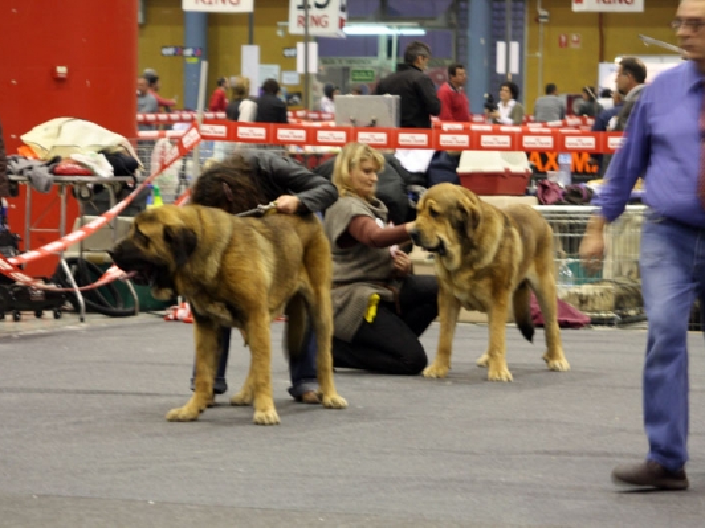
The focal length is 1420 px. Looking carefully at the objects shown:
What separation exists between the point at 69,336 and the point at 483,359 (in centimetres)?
292

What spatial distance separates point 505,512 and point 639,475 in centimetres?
59

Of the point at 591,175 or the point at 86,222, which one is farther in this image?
the point at 591,175

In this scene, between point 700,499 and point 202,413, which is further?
point 202,413

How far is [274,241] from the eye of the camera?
629 cm

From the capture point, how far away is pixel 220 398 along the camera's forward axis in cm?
712

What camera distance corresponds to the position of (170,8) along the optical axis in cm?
3754

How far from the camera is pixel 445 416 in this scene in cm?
663

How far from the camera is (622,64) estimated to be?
11.5 m

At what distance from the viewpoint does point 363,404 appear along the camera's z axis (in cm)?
700

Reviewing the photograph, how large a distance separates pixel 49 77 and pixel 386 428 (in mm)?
7448

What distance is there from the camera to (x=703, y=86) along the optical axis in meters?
4.93

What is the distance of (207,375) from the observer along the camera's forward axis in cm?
631

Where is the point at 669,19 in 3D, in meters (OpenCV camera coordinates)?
(7.71, -5.95, 34.62)

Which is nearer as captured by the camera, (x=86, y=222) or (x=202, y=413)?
(x=202, y=413)

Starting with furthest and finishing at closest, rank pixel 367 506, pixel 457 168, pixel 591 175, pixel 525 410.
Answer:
pixel 591 175, pixel 457 168, pixel 525 410, pixel 367 506

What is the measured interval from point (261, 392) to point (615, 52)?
98.5 ft

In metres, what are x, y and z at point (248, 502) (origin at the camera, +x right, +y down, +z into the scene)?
(-0.34, 0.79, 4.69)

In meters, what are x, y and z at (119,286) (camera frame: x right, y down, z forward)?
(-1.83, 0.18, 11.16)

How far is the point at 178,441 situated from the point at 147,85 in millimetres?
20825

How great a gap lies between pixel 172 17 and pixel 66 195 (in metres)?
26.4

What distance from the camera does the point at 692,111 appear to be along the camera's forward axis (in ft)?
16.2

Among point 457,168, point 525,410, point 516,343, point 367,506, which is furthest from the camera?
point 457,168
